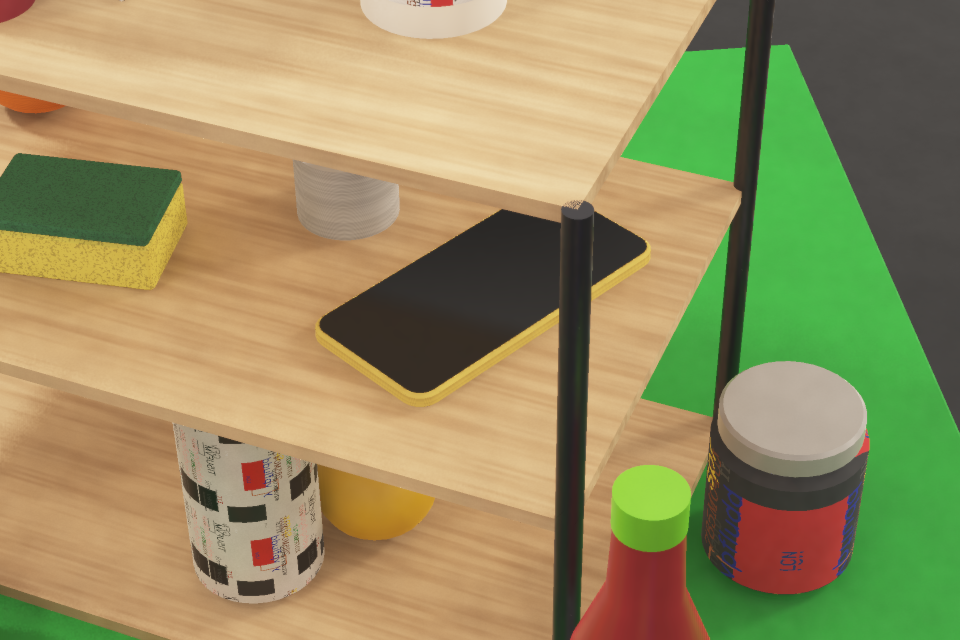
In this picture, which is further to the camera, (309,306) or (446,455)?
(309,306)

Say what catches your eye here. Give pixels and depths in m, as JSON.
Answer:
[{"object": "sponge", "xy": [89, 220], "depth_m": 0.938}]

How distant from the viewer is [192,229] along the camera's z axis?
0.987 m

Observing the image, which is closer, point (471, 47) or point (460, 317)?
point (471, 47)

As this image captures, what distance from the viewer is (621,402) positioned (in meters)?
0.886

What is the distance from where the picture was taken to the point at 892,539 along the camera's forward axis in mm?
1054

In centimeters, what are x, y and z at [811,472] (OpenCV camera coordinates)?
(16.1, 7.4, 96.6)

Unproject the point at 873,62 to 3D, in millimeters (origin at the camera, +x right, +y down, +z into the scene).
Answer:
(550, -360, 2779)

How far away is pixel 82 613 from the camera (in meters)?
1.011

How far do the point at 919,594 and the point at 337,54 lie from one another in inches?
17.16

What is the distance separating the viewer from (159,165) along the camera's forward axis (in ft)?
3.376

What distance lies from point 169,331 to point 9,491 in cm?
20.6

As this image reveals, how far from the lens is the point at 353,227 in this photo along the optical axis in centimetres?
97.4

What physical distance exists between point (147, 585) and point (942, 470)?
1.426 ft

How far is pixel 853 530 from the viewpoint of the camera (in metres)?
1.016

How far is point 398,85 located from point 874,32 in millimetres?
2159

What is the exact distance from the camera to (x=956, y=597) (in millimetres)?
1022

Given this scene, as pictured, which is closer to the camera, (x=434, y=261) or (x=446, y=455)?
(x=446, y=455)
